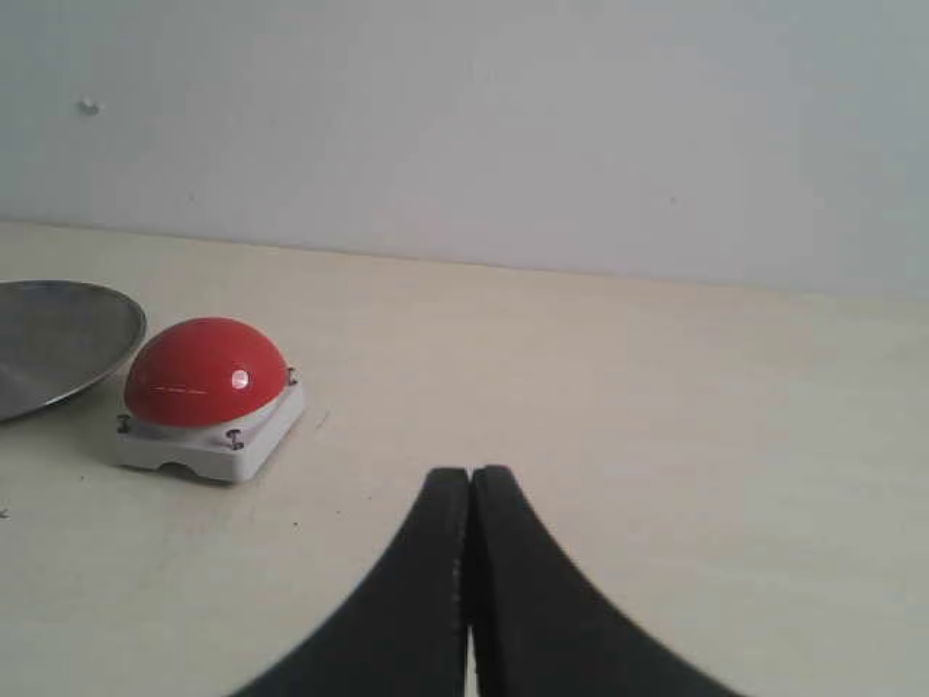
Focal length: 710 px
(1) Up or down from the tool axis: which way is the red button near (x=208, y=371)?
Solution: It's down.
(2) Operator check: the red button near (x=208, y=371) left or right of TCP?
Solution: The answer is left.
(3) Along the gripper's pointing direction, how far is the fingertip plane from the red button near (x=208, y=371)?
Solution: About 26.1 centimeters along the axis.
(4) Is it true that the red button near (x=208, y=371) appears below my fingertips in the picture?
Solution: No.
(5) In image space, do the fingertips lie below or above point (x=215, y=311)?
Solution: In the camera image, the fingertips are below point (x=215, y=311).
